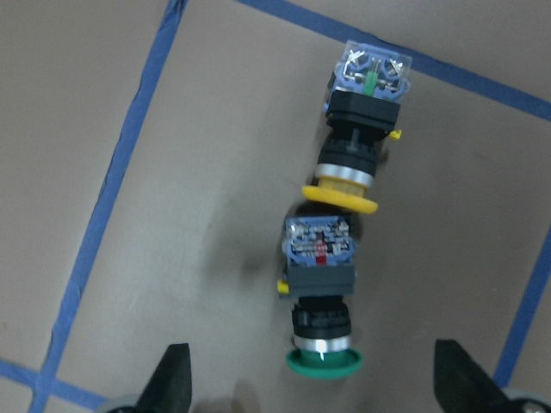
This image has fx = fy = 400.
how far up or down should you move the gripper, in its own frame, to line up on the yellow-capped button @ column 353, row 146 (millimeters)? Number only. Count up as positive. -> 83
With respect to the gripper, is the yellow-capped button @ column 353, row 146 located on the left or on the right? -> right
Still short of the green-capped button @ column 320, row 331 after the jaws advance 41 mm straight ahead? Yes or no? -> no
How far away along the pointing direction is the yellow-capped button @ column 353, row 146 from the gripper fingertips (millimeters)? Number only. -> 38
